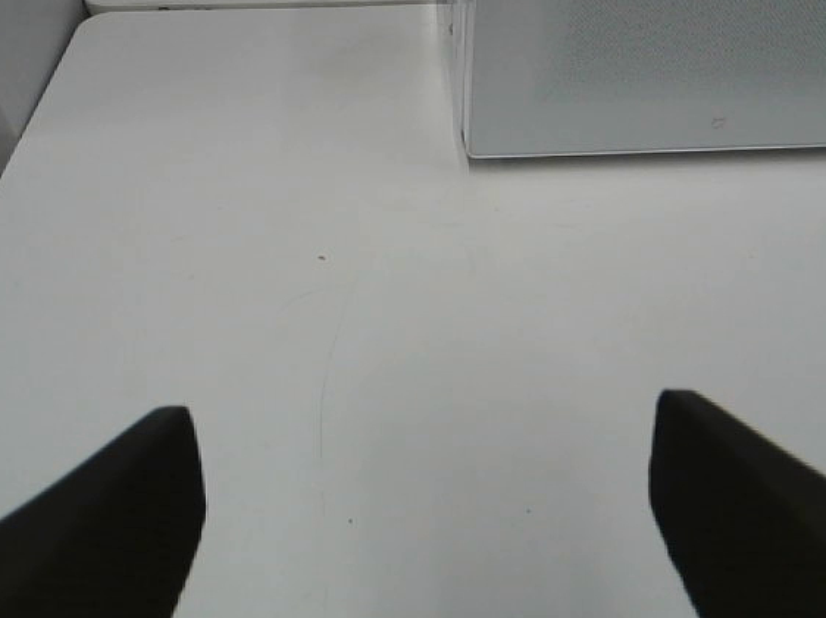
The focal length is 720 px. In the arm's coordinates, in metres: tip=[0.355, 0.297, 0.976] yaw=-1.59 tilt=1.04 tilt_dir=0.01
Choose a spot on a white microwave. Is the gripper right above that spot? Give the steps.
White microwave: pixel (581, 59)
Going straight down, the gripper lands: below the image
Gap right in the image ~ 0.095 m
Gap up in the image ~ 0.355 m
Image right, in the arm's axes = (cos(yaw), sin(yaw)) = (cos(-1.59), sin(-1.59)) = (-0.019, -1.000)
Image up, in the arm's axes = (-sin(yaw), cos(yaw)) = (1.000, -0.019)
Move = gap right * image right + gap up * image up = 0.095 * (-0.019, -1.000) + 0.355 * (1.000, -0.019) = (0.353, -0.102) m
Goal = tip + move = (0.355, 0.297) + (0.353, -0.102) = (0.708, 0.195) m
Length of the move = sqrt(0.353**2 + (-0.102)**2) = 0.367 m
Lined up (within 0.02 m)? 0.367 >= 0.02, so no
